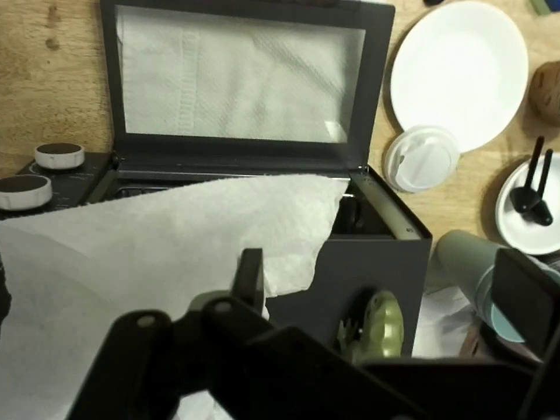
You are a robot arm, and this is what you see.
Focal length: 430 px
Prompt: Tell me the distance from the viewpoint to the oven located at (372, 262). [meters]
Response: 0.342 meters

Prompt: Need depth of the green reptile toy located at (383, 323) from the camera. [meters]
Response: 0.318 meters

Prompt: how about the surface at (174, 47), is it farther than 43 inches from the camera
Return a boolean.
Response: false

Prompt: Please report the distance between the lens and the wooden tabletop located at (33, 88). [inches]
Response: 18.2 inches

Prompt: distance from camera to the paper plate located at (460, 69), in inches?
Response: 19.8 inches

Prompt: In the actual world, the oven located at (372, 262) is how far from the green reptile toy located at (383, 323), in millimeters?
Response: 49 millimeters

